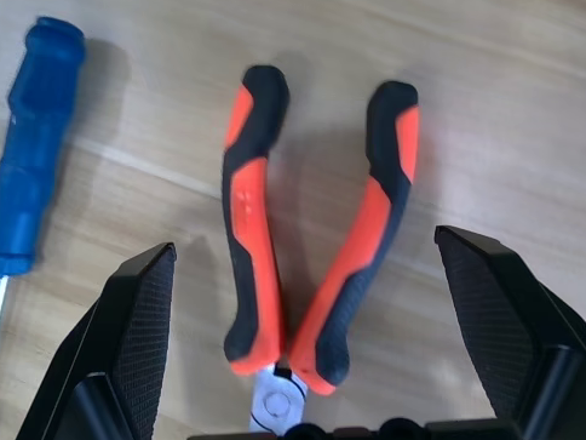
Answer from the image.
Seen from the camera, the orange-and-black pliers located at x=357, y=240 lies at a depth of 14.8 cm.
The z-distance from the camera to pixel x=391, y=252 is 16.6 cm.
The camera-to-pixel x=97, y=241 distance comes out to 17.8 cm.
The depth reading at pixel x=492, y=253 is 10.8 cm.
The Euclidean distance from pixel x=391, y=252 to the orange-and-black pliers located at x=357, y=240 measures 2.3 cm.
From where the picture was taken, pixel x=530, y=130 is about 15.6 cm away.
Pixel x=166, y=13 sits 17.3 cm from the camera.
